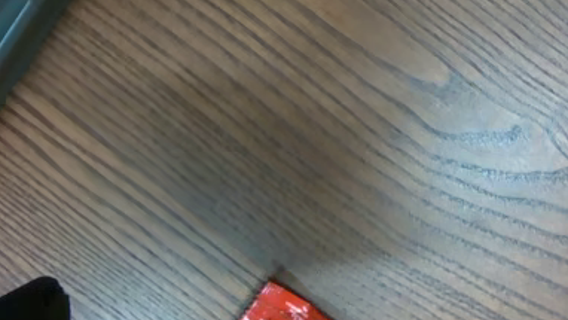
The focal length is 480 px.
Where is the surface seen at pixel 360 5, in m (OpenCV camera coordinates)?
(0.034, -0.068, 0.207)

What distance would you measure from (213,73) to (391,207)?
100mm

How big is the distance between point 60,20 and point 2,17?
55 mm

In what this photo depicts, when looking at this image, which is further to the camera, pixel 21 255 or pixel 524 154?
pixel 21 255

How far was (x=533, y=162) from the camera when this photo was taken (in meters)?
0.207

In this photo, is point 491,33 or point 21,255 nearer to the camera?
point 491,33

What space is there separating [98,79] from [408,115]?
0.141 metres

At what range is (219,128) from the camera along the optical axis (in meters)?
0.221

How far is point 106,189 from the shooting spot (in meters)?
0.232

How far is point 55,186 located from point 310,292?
0.129 m

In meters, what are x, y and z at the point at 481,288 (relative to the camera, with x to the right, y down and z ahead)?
(0.090, 0.058, 0.217)

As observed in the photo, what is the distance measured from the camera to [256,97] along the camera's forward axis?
217 mm

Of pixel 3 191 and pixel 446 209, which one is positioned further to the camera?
pixel 3 191

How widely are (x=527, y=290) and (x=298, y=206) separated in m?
0.111

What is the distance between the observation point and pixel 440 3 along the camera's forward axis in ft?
0.664

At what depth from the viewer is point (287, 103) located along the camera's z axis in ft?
0.709

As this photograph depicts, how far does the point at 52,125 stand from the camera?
0.230 m

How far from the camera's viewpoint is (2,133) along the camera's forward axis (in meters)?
0.234

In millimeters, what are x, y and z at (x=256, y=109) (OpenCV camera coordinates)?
(-12, -23, 218)

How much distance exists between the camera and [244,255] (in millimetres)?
228

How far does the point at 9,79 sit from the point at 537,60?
9.10 inches
